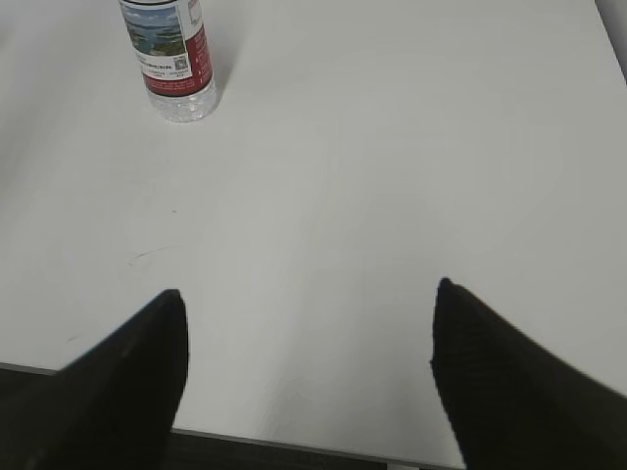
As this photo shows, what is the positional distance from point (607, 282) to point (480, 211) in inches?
4.33

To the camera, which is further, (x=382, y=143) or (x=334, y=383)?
(x=382, y=143)

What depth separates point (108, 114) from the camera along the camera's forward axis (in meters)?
0.471

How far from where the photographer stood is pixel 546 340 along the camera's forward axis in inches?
13.79

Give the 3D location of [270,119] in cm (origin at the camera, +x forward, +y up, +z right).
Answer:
(47.8, 9.8, -4.5)

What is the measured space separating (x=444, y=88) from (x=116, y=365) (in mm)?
491

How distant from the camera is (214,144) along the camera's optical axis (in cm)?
45.4

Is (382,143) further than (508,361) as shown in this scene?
Yes

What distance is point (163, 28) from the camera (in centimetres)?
39.2

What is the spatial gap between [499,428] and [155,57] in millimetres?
408

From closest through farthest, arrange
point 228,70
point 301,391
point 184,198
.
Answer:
point 301,391 < point 184,198 < point 228,70

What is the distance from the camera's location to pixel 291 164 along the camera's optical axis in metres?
0.441

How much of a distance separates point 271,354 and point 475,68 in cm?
39.0

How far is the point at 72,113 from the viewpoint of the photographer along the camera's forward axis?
1.541 feet

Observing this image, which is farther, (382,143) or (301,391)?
(382,143)

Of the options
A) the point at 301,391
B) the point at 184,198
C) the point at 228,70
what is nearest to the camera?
the point at 301,391

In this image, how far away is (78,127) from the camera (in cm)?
45.9

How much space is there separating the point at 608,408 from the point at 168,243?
13.96 inches

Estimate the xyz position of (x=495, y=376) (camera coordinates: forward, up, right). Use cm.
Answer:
(8.9, -2.9, 3.3)

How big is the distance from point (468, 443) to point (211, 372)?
0.848ft

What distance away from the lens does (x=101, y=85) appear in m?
0.495

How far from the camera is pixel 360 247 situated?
391 mm

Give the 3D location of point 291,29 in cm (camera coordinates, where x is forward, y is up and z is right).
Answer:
(56.8, 22.2, -2.9)
